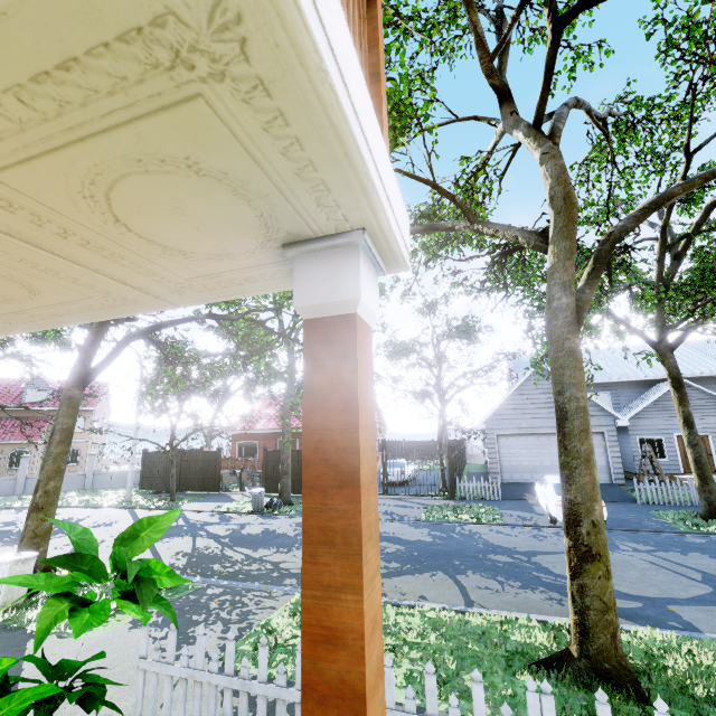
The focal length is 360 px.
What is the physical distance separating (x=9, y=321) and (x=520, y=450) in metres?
20.4

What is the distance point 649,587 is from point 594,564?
14.7 ft

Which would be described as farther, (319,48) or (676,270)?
(676,270)

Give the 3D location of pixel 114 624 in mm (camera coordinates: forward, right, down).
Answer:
(6363, -4325, 4743)

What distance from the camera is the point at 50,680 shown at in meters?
2.14

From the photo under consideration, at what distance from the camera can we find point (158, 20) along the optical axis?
0.49 meters

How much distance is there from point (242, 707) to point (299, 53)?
4919 millimetres

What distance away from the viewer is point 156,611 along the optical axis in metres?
6.84

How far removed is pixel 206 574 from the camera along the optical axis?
29.4 feet

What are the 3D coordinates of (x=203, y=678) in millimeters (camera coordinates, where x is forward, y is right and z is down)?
(3613, -1564, 3235)

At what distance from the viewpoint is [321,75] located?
0.57 meters

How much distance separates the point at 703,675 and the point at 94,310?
760 centimetres

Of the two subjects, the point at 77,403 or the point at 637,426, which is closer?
the point at 77,403

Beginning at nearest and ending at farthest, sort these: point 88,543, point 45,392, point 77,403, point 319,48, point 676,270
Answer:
1. point 319,48
2. point 88,543
3. point 77,403
4. point 676,270
5. point 45,392

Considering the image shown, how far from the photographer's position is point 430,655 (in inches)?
208

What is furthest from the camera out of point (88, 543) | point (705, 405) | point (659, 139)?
point (705, 405)

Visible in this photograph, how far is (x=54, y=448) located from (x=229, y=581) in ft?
18.7

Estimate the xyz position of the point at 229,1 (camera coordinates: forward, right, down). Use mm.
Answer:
(469, -168, -467)

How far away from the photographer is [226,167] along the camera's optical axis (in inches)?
29.7

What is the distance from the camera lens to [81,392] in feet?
32.2

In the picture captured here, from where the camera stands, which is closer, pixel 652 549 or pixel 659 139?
pixel 652 549

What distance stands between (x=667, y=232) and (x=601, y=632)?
15.6m

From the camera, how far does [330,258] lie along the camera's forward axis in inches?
40.3
